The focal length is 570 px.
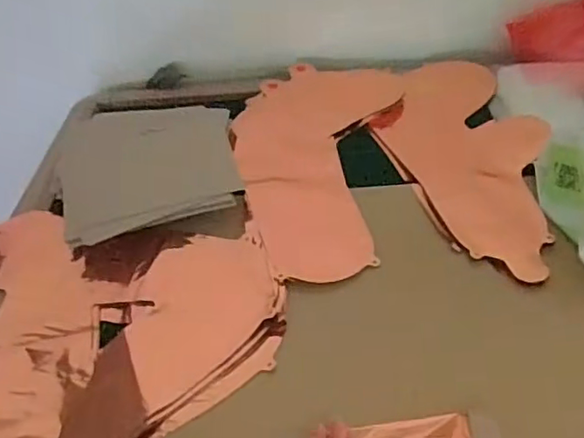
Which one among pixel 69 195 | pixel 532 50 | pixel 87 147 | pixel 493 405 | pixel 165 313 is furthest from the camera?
pixel 532 50

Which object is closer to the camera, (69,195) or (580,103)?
(69,195)

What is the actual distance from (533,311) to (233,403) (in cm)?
31.5

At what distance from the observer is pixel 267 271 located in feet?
2.03

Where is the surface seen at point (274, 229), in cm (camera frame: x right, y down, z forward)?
(-2.0, 1.2, 66.7)

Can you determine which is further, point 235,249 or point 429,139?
point 429,139

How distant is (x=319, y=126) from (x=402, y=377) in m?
0.40

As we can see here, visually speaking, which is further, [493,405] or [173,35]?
[173,35]

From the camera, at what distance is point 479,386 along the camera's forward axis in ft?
1.77

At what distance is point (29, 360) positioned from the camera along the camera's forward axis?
0.57 metres

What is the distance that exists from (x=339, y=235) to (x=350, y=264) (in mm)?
44

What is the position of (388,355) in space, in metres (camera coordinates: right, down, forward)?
(0.096, 0.136, 0.564)

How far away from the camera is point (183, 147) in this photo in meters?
0.77

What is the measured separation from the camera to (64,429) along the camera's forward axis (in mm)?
520

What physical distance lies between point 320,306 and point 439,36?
24.18 inches

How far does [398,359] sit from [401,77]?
50.4 cm

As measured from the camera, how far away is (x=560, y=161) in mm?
670

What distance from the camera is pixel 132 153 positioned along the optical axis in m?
0.76

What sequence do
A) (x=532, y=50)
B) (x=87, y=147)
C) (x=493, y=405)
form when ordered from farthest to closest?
(x=532, y=50)
(x=87, y=147)
(x=493, y=405)

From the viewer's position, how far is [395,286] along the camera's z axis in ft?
2.00

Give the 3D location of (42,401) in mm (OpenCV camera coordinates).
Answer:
(-231, 170, 545)

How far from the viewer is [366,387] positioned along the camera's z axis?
0.54m

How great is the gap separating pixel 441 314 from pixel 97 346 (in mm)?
353
